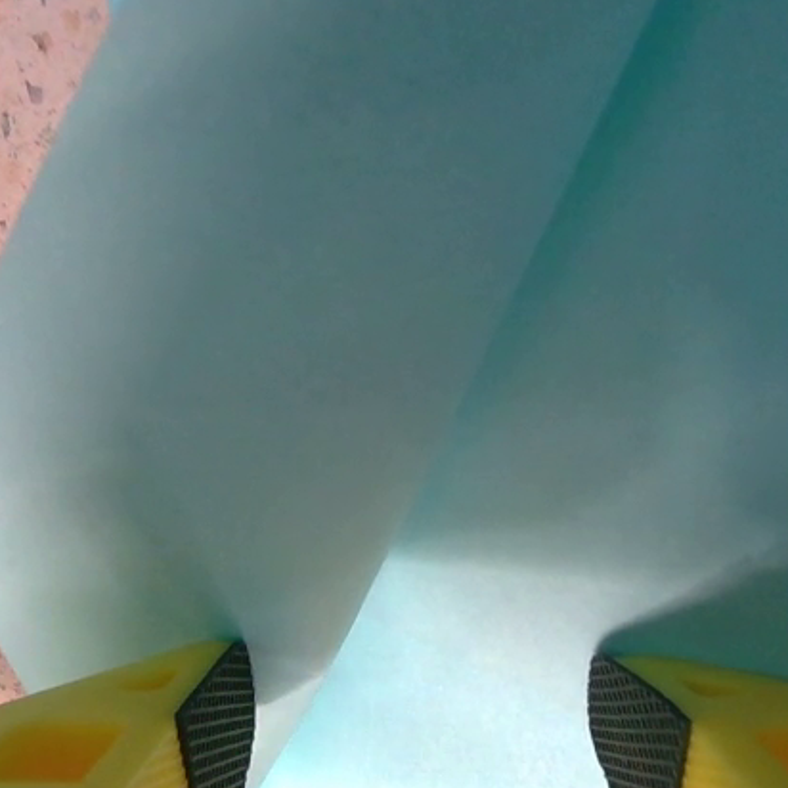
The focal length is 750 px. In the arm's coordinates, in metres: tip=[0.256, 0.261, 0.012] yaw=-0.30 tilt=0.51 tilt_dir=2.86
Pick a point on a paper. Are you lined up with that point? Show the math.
Paper: pixel (301, 182)
Going straight down, the gripper lands at: (464, 633)
Gap right in the image: about -0.017 m
Gap up in the image: about 0.059 m
Image right, in the arm's axes = (cos(yaw), sin(yaw)) = (cos(-0.30), sin(-0.30)) = (0.955, -0.296)
Image up, in the arm's axes = (-sin(yaw), cos(yaw)) = (0.296, 0.955)
Move = gap right * image right + gap up * image up = -0.017 * (0.955, -0.296) + 0.059 * (0.296, 0.955) = (0.001, 0.061) m
New position = tip + move = (0.256, 0.261) + (0.001, 0.061) = (0.257, 0.322) m
Distance to move = sqrt(0.001^2 + 0.061^2) = 0.061 m
Lined up (within 0.02 m)? 0.061 >= 0.02, so no
